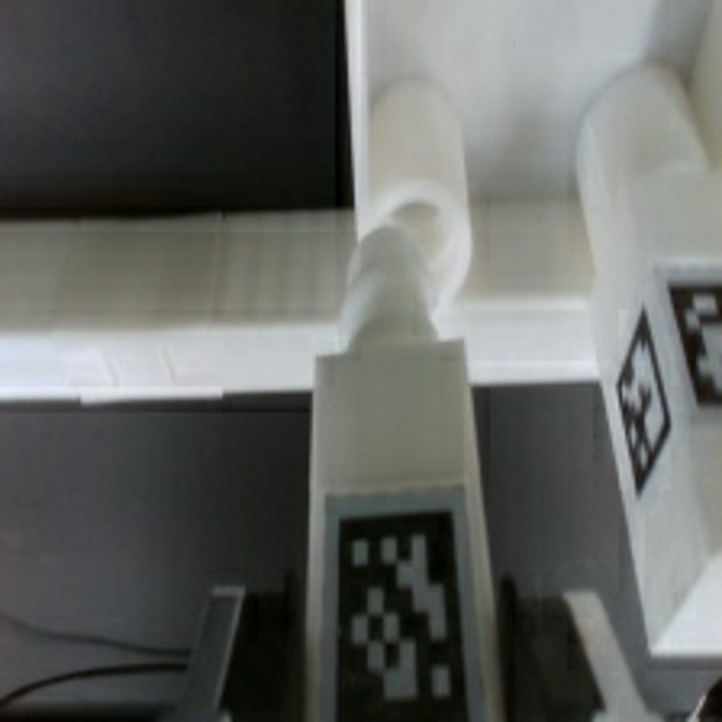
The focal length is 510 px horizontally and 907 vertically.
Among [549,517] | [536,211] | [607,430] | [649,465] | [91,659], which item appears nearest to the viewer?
[649,465]

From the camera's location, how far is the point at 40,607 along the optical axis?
12.86 inches

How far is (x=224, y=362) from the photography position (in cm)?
16.8

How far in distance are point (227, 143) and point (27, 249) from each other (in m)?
0.069

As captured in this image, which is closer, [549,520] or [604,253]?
[604,253]

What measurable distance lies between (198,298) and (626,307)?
0.124m

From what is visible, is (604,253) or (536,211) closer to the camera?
(604,253)

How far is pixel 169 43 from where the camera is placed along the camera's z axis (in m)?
0.150

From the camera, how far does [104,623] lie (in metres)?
0.335

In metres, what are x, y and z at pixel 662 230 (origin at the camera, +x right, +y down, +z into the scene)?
(0.072, -0.017, 0.124)

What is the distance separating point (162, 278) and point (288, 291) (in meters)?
0.040

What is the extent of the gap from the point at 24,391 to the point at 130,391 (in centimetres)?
3.5

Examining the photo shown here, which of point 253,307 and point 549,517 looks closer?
point 253,307

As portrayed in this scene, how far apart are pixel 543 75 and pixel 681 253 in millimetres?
50

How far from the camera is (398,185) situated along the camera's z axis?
0.135 m

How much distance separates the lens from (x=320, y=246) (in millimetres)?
170

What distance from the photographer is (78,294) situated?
162 millimetres

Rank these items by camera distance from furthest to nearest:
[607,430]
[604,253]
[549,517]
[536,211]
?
[549,517] > [607,430] > [536,211] > [604,253]

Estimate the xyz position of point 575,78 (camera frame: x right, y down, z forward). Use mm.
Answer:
(62, -46, 152)

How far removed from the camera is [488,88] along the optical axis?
0.154 metres

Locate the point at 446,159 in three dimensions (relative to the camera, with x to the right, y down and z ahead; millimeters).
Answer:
(22, -30, 139)

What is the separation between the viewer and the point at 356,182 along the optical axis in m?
0.136

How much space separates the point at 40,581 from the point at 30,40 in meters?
0.227
